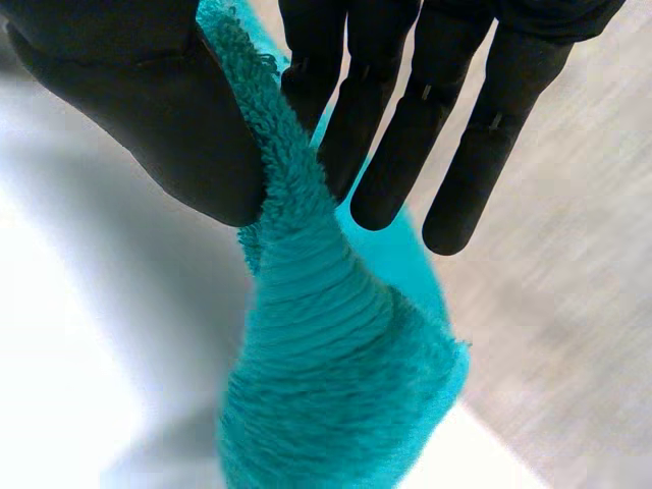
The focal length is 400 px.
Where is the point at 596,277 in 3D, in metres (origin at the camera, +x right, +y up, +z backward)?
(0.323, -0.043, -0.469)

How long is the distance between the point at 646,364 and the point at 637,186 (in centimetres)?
20.2

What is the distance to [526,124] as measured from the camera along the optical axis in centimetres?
50.2

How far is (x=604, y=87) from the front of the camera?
18.30 inches

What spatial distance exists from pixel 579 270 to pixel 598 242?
1.51 inches

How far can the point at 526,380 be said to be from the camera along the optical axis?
1.659 ft

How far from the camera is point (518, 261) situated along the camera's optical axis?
50.4 cm

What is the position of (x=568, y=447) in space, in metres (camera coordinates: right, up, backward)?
(0.305, -0.256, -0.492)

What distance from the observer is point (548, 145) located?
491 millimetres

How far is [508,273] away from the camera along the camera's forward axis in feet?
1.669

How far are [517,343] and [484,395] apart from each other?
0.083 meters

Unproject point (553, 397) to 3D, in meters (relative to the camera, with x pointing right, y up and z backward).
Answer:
(0.288, -0.195, -0.494)

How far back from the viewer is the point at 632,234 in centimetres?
45.3

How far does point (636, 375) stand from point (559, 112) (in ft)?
1.053

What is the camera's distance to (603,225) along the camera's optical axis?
1.525 feet

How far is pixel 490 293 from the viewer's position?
51.9 cm

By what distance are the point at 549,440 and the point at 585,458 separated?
0.041 meters

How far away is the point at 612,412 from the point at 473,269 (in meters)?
0.227
